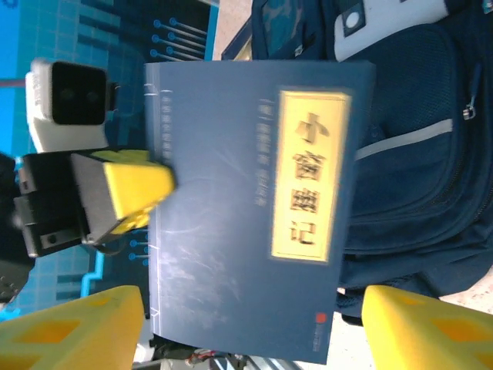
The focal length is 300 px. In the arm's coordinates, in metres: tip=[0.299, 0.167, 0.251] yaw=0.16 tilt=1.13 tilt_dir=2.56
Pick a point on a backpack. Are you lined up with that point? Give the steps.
Backpack: pixel (420, 233)
Going straight down, the gripper lands at: (490, 273)
Gap right in the image ≈ -0.045 m
Gap up in the image ≈ 0.027 m
Image right, in the arm's axes = (cos(yaw), sin(yaw)) = (cos(0.16), sin(0.16)) = (0.987, 0.159)
Image up, in the arm's axes = (-sin(yaw), cos(yaw)) = (-0.159, 0.987)
Move = gap right × image right + gap up × image up = -0.045 × (0.987, 0.159) + 0.027 × (-0.159, 0.987) = (-0.049, 0.019) m
New position = tip + move = (0.299, 0.167) + (-0.049, 0.019) = (0.250, 0.186) m
Length of the move = √((-0.049)² + 0.019²) = 0.053 m
Lined up (within 0.02 m)? 0.053 ≥ 0.02, so no
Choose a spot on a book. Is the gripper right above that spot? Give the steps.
Book: pixel (257, 138)
Going straight down, the gripper lands at: (490, 273)
Gap right in the image ≈ -0.043 m
Gap up in the image ≈ 0.073 m
Image right, in the arm's axes = (cos(yaw), sin(yaw)) = (cos(0.16), sin(0.16)) = (0.987, 0.159)
Image up, in the arm's axes = (-sin(yaw), cos(yaw)) = (-0.159, 0.987)
Move = gap right × image right + gap up × image up = -0.043 × (0.987, 0.159) + 0.073 × (-0.159, 0.987) = (-0.054, 0.065) m
New position = tip + move = (0.299, 0.167) + (-0.054, 0.065) = (0.245, 0.232) m
Length of the move = √((-0.054)² + 0.065²) = 0.085 m
Lined up (within 0.02 m)? 0.085 ≥ 0.02, so no
